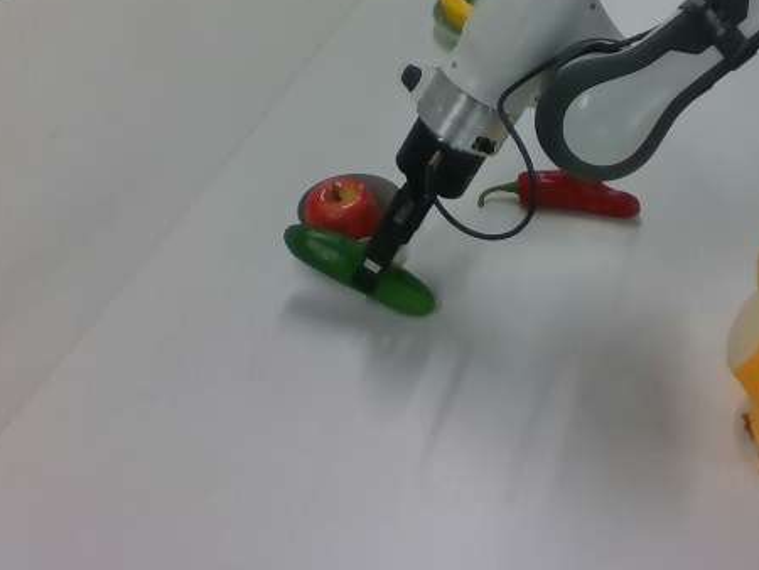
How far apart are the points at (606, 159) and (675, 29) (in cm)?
11.2
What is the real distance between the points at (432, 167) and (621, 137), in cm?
19.3
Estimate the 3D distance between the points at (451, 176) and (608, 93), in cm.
18.9
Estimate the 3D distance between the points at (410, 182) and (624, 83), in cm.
23.2
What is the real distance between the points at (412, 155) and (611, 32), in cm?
20.7
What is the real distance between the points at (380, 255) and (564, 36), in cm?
26.1
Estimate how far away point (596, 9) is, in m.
0.879
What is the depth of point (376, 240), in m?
0.936
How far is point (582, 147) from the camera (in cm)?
80.6
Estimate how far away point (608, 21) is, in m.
0.886
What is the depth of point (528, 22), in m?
0.863
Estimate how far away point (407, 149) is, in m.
0.943
